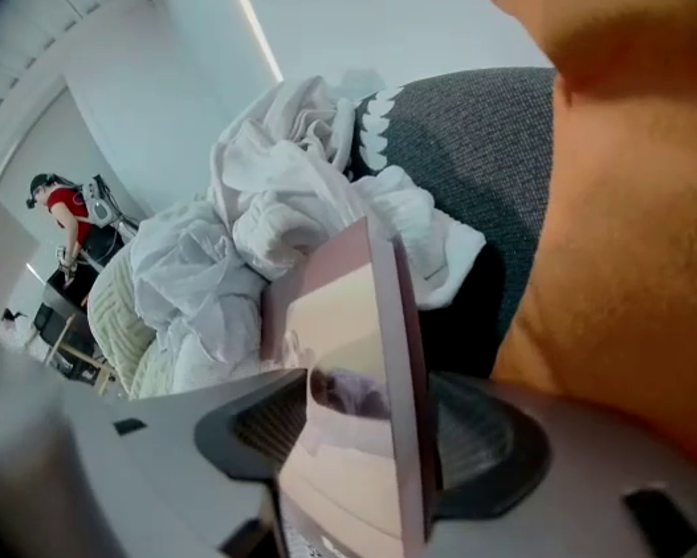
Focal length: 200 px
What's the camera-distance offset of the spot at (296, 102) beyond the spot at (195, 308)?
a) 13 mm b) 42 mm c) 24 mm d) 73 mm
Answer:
b
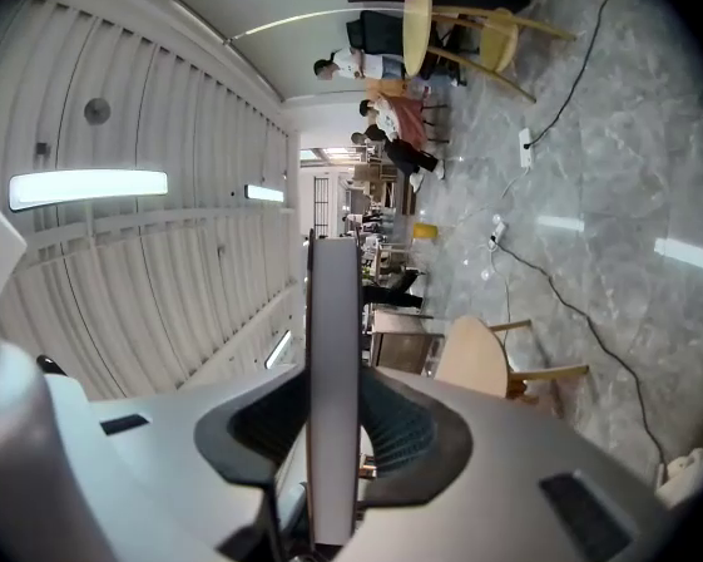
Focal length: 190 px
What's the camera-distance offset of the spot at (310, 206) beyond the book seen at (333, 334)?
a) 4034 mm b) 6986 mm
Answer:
a
